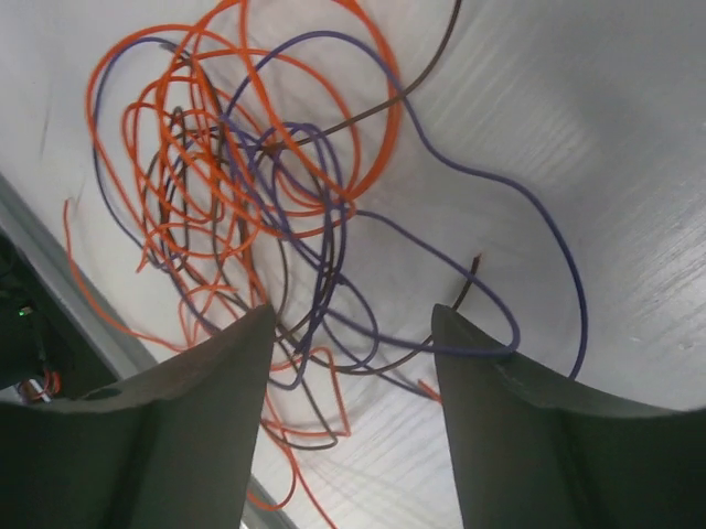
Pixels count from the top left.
Operator: Quick one: depth of point (x=475, y=247)?
A: 145mm
B: 75mm
C: 281mm
D: 545mm
Robot: A
Operator: how much behind point (x=395, y=193) is point (x=66, y=290)
A: 349mm
B: 125mm
C: 585mm
D: 209mm
Robot: B
Operator: Check if point (x=246, y=348) is closer to camera than point (x=537, y=432).
A: No
B: Yes
Robot: A
Operator: Estimate the real-world distance between point (x=246, y=348) and point (x=537, y=432).
A: 16mm
B: 72mm
C: 34mm
Robot: B
